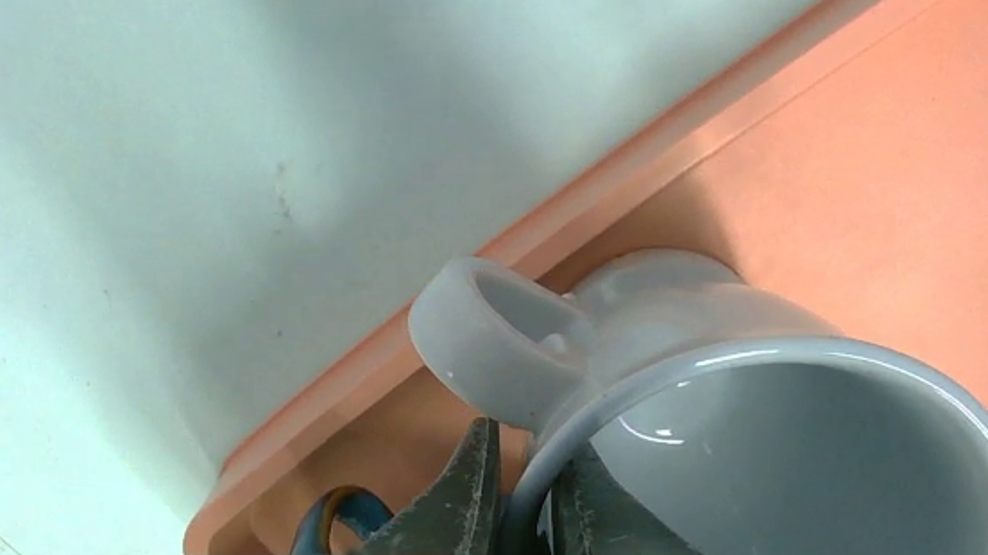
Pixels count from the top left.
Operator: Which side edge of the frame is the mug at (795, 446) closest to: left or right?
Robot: Right
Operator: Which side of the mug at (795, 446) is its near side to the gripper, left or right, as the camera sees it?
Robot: Left
